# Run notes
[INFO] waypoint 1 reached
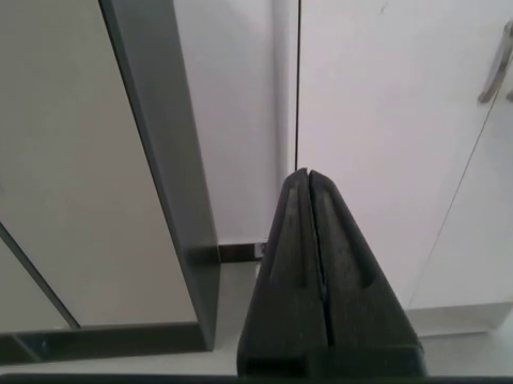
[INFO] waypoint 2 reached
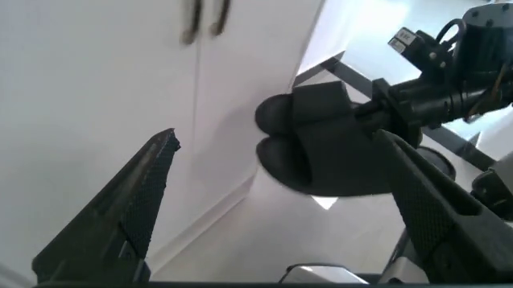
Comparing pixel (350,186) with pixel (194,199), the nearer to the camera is pixel (350,186).
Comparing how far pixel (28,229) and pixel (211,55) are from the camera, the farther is pixel (211,55).
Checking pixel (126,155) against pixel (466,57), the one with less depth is pixel (466,57).
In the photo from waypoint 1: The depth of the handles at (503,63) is 43cm.
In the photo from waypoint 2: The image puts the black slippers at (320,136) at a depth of 32cm.
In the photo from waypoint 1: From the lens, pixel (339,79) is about 44cm away.
